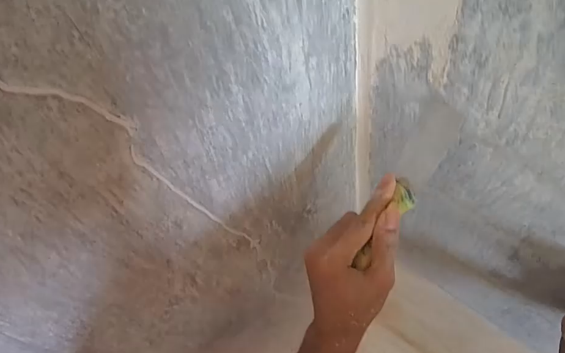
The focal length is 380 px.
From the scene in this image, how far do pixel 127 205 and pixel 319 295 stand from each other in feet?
0.573

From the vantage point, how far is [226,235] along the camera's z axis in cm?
33.4

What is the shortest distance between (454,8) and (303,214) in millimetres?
290

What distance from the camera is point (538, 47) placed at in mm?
186

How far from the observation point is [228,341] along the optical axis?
481mm

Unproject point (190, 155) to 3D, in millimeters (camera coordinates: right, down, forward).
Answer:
(-61, -14, 245)

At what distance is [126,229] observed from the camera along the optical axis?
0.759 ft

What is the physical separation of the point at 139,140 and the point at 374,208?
191 millimetres

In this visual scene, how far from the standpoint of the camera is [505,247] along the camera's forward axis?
368mm

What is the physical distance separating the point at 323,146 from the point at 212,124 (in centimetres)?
16.2

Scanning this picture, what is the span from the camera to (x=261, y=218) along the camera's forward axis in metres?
0.367

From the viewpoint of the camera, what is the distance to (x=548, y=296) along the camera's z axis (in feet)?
1.193

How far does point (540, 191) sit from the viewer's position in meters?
0.269

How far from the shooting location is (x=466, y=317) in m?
0.612

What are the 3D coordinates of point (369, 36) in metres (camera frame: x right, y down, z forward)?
(0.069, -0.119, 0.296)

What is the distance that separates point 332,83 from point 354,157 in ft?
0.542

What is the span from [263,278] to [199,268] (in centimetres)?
14.4

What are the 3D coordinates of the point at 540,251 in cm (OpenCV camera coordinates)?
(26.7, 7.5, 31.9)
